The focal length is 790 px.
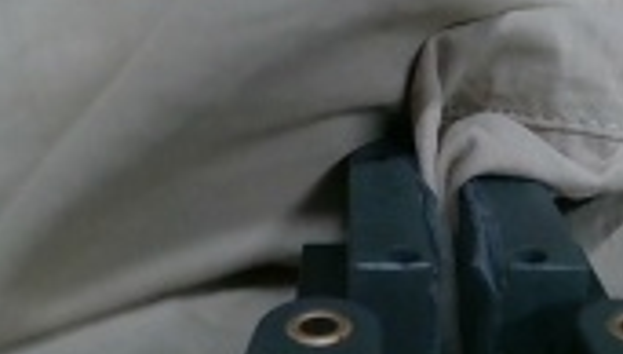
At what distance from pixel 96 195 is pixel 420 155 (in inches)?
1.54

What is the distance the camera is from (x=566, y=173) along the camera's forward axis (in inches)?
3.89

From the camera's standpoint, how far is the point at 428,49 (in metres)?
0.104

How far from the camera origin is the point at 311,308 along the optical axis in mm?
74

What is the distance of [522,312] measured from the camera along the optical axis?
0.077 meters

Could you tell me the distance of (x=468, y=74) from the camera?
10.4 centimetres

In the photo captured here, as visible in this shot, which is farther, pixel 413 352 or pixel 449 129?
pixel 449 129

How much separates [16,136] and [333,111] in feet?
0.127

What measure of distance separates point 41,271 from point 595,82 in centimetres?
7.3

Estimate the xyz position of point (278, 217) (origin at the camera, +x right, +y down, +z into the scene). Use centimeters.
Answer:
(-0.4, 0.5, 10.0)

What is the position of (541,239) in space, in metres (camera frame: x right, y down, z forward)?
(0.024, 0.006, 0.082)

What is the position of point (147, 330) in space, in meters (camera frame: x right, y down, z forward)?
(-0.019, 0.018, 0.094)

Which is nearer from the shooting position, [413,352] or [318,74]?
[413,352]

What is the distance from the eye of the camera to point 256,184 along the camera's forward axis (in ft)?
0.327

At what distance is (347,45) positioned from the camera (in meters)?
0.099

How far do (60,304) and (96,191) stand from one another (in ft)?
0.046

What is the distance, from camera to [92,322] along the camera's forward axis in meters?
0.095

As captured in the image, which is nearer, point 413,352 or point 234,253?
point 413,352

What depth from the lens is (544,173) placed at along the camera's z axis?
98 millimetres

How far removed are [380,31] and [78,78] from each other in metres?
0.038

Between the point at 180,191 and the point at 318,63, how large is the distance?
23 mm
